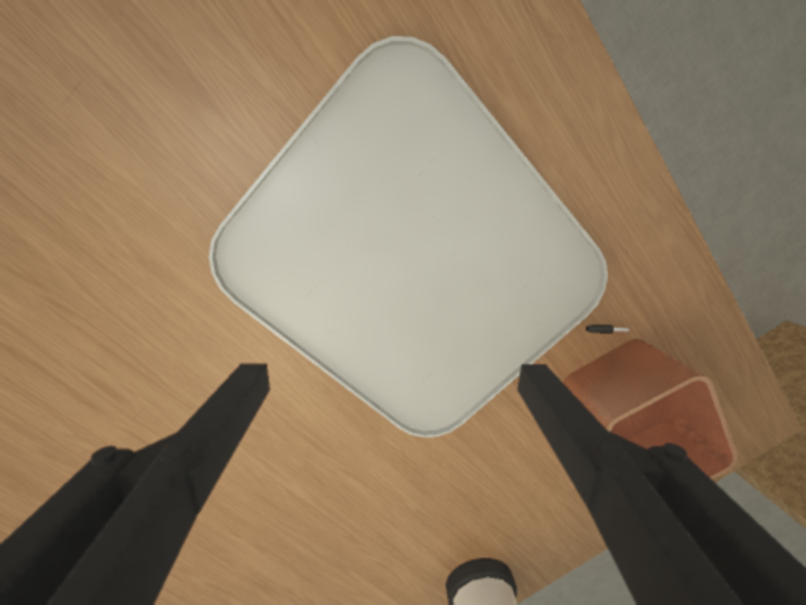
Question: gripper cam: up or down to line up with the bin near (666, 419)? Tell me briefly.
Answer: Down, in its own frame.

Question: Please state the horizontal and vertical adjustment that aligns the gripper's axis with the tray near (408, 244). Tell me briefly.
Answer: Translate 13 millimeters to the right and 13 millimeters up.

Question: alignment move for the spot at (610, 221)? Tell me briefly.
Answer: About 196 millimeters to the right and 32 millimeters up.

Question: Where does the plug sit laterally compared with the fingertips? Tell me briefly.
Answer: 206 millimeters to the right, approximately.

Question: How far does the TCP still need to travel forward to reach the level of the bin near (666, 419)? Tell me briefly.
Answer: 199 millimeters in the pointing direction.

Question: Move the end effector until it points at the spot at (529, 76) — how far in each direction, sideways and vertical? Tell me briefly.
Answer: I'd say 108 millimeters to the right and 143 millimeters up.

Question: What lateral offset separates the bin near (666, 419) from the gripper's fingertips? Tell me briefly.
Answer: Estimate: 304 millimeters to the right.

